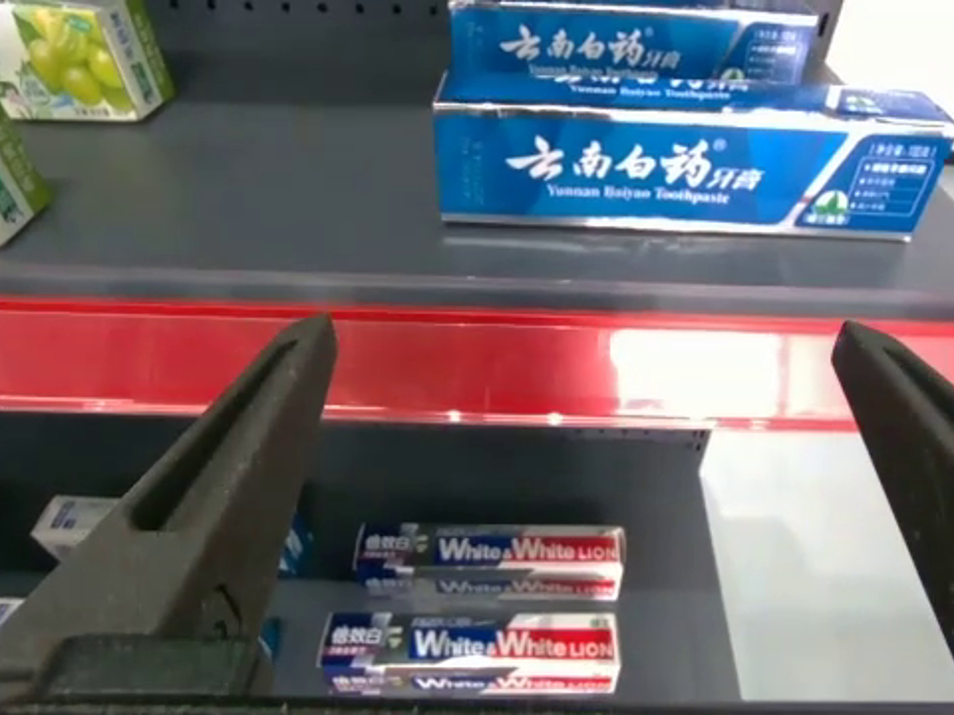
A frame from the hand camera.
Q: Estimate the camera's range to the blue box at (662, 155).
A: about 226 mm
Q: Whats the length of the blue box at (662, 155)
A: about 181 mm
Q: What's the grasp width for the blue box at (662, 155)?
A: about 53 mm
